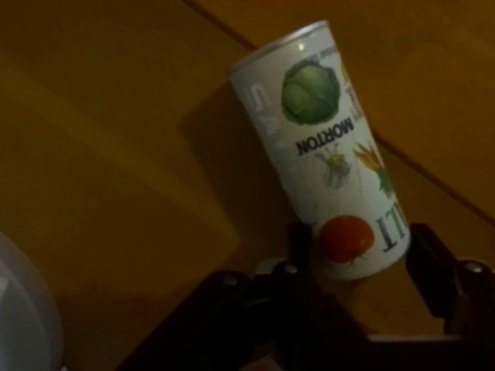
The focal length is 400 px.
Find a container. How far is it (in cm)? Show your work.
Location: (290, 80)
Edges: (274, 42), (380, 269)
Apparent span = √((380 − 274)² + (269 − 42)²) = 251 px
Physical span ≈ 9.0 cm
Depth = focal length × physical span ÷ apparent span = 400 × 9.0 ÷ 251 = 14.3 cm
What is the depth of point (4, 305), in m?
0.204
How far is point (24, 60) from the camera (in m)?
0.187
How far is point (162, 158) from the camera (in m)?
0.195
